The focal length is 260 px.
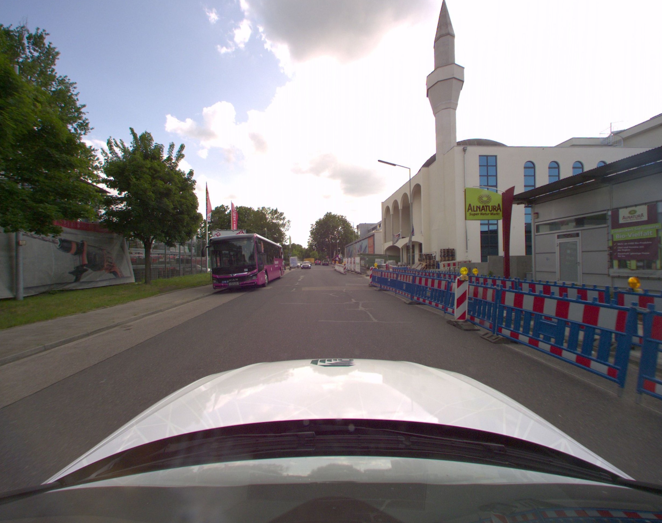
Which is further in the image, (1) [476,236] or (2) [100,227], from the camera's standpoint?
(1) [476,236]

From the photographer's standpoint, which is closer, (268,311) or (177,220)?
(268,311)

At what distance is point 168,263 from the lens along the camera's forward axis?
23354mm

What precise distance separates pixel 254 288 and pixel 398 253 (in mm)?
35641

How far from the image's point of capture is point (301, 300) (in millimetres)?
9943

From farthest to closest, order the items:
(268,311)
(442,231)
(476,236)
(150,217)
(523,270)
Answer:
1. (442,231)
2. (476,236)
3. (523,270)
4. (150,217)
5. (268,311)

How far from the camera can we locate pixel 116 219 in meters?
13.9

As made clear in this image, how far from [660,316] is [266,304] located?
28.2 feet

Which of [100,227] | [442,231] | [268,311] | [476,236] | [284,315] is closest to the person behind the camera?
[284,315]

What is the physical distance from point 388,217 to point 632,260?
3729 cm

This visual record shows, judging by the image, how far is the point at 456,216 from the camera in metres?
24.0

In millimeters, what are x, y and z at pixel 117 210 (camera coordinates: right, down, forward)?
(-11909, -2778, 14480)

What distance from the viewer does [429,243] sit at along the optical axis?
97.0 ft

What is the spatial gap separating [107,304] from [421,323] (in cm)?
1130

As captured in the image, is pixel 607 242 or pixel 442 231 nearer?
pixel 607 242

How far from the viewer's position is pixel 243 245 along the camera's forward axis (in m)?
14.4

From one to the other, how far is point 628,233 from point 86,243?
25.6 m

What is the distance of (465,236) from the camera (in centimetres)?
2409

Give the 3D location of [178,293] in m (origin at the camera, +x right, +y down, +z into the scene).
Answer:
(-7.80, 1.63, 13.35)

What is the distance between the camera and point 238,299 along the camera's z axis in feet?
35.3

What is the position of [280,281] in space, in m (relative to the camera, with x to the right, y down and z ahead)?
(-3.66, 1.44, 18.99)

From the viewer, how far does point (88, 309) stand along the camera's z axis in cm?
891

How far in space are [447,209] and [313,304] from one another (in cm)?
2137
